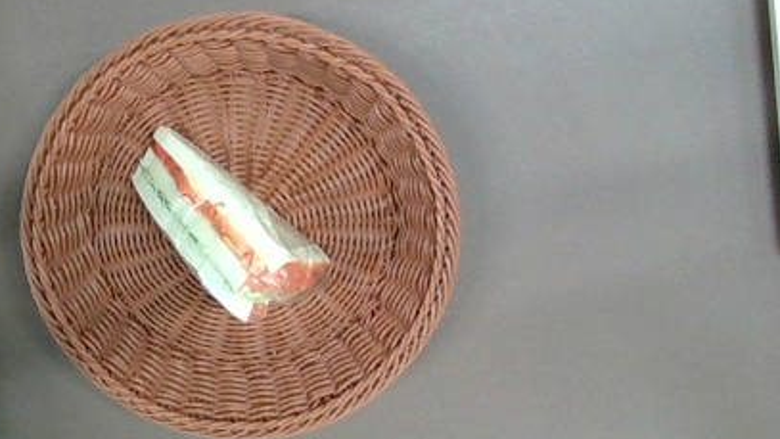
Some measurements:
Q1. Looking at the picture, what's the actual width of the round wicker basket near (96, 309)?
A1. I'd put it at 29.5cm.

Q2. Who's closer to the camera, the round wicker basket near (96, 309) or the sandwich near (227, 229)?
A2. The closer one is the sandwich.

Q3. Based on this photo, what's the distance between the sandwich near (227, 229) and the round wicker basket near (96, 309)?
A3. Looks like 15.1cm.

